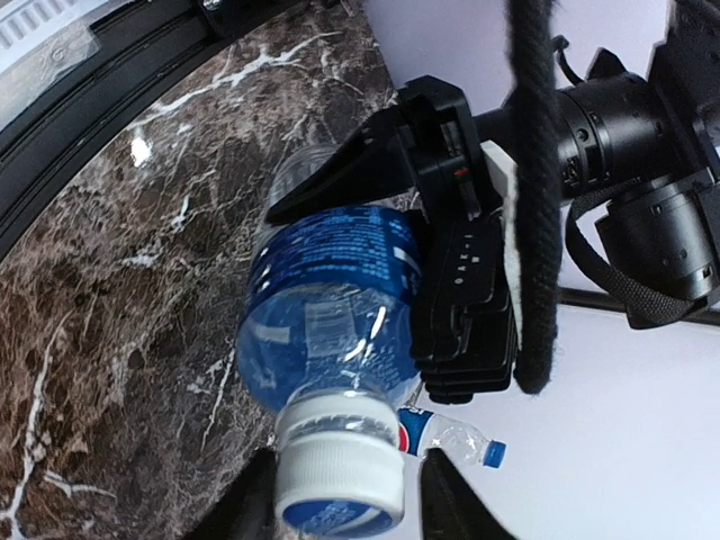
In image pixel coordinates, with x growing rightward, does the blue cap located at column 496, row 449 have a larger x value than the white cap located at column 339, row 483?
Yes

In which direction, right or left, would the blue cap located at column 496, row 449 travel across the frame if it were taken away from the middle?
Right

